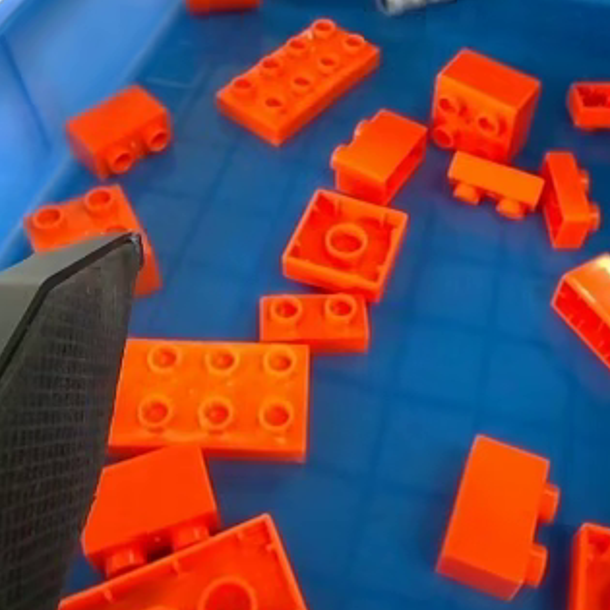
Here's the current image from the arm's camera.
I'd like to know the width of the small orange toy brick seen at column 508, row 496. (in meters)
0.019 m
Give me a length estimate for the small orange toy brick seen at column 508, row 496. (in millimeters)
32 mm
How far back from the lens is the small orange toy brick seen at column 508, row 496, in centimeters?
17.5 cm
